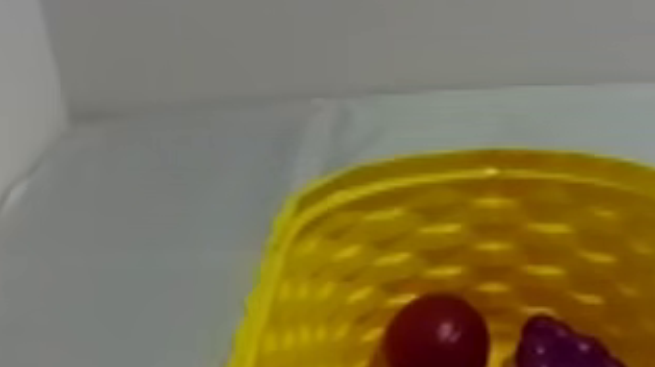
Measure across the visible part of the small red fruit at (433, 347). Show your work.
True size ≈ 5.1 cm
Edge pixels: (381, 362), (490, 333)
Size in the image = √((490 − 381)² + (362 − 333)²) = 113 px
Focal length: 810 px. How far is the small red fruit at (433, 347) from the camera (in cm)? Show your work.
Distance from the camera = focal length × true size ÷ size in the image = 810 × 5.1 ÷ 113 = 36.6 cm
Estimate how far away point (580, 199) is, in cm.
36.2
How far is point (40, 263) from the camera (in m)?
0.525
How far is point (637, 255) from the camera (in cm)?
35.7
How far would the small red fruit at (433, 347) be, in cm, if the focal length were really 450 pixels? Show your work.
Distance from the camera = focal length × true size ÷ size in the image = 450 × 5.1 ÷ 113 = 20.3 cm
